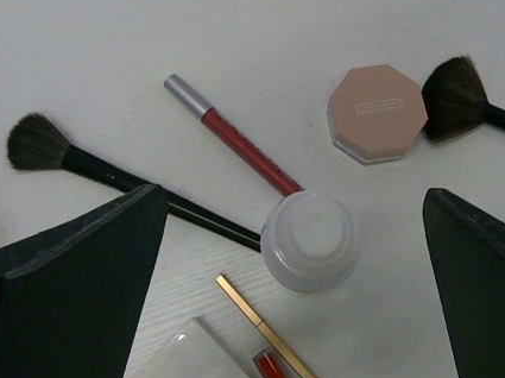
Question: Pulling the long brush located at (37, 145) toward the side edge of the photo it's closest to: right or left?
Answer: left

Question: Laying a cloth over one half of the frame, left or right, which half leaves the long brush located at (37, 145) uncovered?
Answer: right

